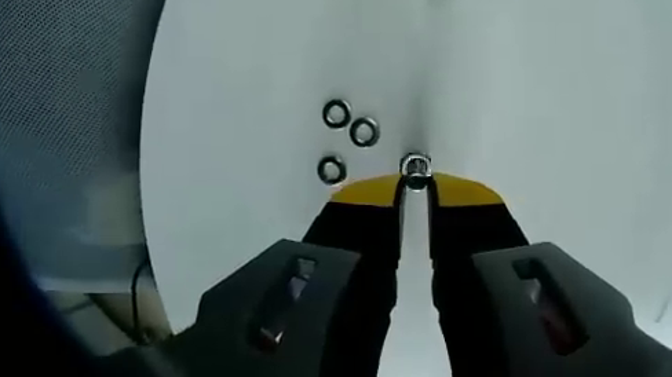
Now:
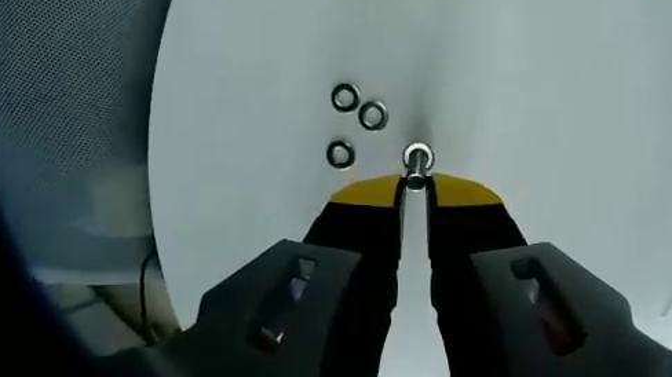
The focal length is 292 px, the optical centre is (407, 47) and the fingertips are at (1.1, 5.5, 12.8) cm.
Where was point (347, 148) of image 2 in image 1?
[338, 164]
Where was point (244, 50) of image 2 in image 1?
[236, 59]
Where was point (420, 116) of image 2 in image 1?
[418, 124]
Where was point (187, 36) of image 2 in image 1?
[180, 43]
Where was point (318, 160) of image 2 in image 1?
[310, 172]
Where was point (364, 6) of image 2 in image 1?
[356, 18]
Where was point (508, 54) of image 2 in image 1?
[502, 66]
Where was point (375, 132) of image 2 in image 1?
[366, 148]
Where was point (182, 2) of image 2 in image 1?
[174, 7]
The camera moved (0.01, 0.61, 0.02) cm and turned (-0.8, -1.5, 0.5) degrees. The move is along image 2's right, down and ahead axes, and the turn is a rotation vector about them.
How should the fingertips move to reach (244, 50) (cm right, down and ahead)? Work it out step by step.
Same point in image 1: (236, 59)
Lens distortion: too large to triangulate
Estimated depth ≈ 19.1 cm
Right of the camera ≈ -12.0 cm
Down from the camera ≈ 0.2 cm
From the fingertips = (right, down, depth) − fingertips = (-12.0, 0.2, 19.1) − (1.1, 5.5, 12.8) = (-13.1, -5.3, 6.3) cm
Would closing now pinch that exact spot? no
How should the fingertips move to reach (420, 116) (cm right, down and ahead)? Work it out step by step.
Same point in image 1: (418, 124)
Lens distortion: small
Corrected for the turn = (418, 124) rotated by (0.8, 1.5, -0.5) degrees = (426, 120)
Disparity in x = 426 − 420 = 6 px, too small to triangulate
Estimated depth ≈ 18.2 cm
Right of the camera = (x − centre x) × depth ÷ focal length = (420 − 407) × 18.2 ÷ 292 = 0.8 cm
Down from the camera = (y − centre y) × depth ÷ focal length = (116 − 47) × 18.2 ÷ 292 = 4.3 cm
From the fingertips = (right, down, depth) − fingertips = (0.8, 4.3, 18.2) − (1.1, 5.5, 12.8) = (-0.3, -1.2, 5.4) cm
Would closing now pinch that exact spot? no
